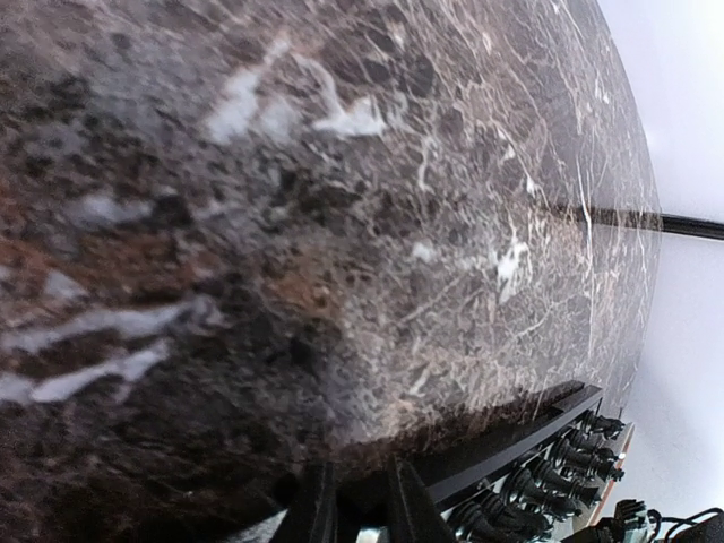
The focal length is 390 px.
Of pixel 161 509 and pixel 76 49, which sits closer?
pixel 76 49

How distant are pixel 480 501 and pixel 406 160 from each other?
129 mm

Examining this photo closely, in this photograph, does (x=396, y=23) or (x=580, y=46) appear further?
(x=580, y=46)

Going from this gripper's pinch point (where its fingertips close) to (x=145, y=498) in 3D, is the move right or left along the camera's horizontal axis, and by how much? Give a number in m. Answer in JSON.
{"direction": "left", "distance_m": 0.046}

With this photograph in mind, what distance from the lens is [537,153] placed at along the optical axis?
0.149 meters

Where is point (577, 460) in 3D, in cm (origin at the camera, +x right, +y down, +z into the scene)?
(13.5, 11.2, 18.7)

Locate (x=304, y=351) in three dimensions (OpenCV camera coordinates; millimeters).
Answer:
(-11, 18, 86)

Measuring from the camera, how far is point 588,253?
217mm

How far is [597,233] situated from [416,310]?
19.4 centimetres

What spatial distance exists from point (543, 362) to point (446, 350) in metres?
0.101

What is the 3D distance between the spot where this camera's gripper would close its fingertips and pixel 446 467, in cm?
4.5

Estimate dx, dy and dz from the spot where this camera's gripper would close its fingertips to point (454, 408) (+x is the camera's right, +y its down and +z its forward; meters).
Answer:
(0.035, -0.005, 0.040)

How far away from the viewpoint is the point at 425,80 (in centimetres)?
9.8

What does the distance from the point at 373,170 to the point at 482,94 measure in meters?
0.058

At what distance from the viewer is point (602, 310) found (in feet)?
0.880

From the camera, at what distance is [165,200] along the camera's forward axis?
0.062m

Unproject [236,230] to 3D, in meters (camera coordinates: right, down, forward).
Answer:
(-0.022, -0.008, 0.072)

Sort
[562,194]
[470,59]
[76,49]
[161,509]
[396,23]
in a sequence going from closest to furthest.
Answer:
[76,49]
[161,509]
[396,23]
[470,59]
[562,194]

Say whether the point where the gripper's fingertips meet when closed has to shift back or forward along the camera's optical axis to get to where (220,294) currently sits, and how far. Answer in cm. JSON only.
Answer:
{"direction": "back", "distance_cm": 2.1}

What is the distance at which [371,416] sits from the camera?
104mm

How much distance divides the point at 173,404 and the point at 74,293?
0.029m

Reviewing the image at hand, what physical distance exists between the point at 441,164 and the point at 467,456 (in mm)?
107

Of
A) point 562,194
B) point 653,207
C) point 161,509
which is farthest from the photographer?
point 653,207

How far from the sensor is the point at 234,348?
0.245 ft

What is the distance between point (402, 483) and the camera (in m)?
0.079

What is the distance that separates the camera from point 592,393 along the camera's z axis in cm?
25.5

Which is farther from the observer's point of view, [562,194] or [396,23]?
[562,194]
